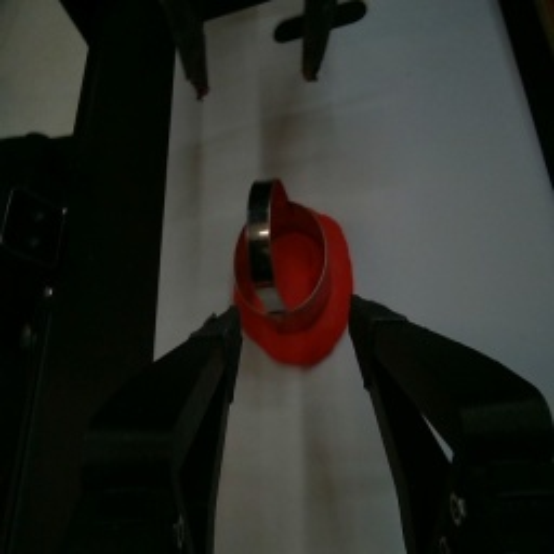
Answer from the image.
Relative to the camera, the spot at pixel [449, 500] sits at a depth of 0.078 m.
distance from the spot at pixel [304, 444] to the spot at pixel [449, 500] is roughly 0.138 m
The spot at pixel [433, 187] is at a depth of 0.235 m.
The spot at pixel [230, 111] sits 0.296 m from the camera.
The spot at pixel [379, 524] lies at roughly 0.187 m from the camera.
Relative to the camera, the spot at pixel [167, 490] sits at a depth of 0.070 m.
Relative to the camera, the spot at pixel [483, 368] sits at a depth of 0.082 m.
